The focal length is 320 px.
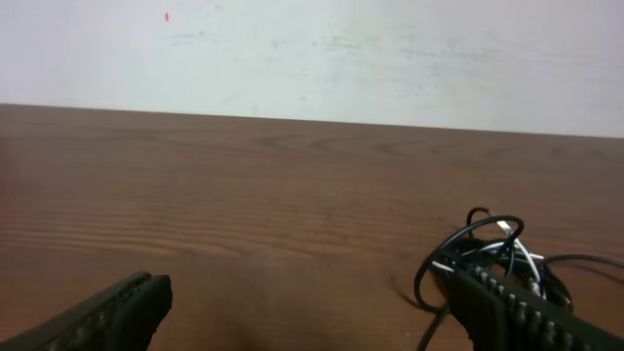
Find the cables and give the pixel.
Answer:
(488, 248)

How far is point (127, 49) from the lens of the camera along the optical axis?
521 millimetres

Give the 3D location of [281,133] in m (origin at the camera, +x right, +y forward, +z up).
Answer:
(-0.061, 0.560, 0.077)

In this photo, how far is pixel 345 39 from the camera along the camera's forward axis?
1.756 ft

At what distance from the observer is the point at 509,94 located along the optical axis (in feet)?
1.97

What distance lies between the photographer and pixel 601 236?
382mm

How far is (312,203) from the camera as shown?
0.40 metres

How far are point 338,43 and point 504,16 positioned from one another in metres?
0.28

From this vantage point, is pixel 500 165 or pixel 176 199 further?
pixel 500 165

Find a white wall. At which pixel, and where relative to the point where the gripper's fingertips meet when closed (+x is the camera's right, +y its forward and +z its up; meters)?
(312,49), offset (-0.005, 0.444, 0.252)

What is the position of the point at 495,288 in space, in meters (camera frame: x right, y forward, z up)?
(0.046, 0.080, -0.028)

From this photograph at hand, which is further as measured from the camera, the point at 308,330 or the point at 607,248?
the point at 607,248

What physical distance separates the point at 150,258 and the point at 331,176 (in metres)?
0.25

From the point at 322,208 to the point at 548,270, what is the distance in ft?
0.79

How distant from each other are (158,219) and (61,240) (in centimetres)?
9.0

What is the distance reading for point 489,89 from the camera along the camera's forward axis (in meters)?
0.59

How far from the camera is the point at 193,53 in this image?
53.1 cm

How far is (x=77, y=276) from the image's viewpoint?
11.15 inches

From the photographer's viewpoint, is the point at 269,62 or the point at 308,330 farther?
the point at 269,62
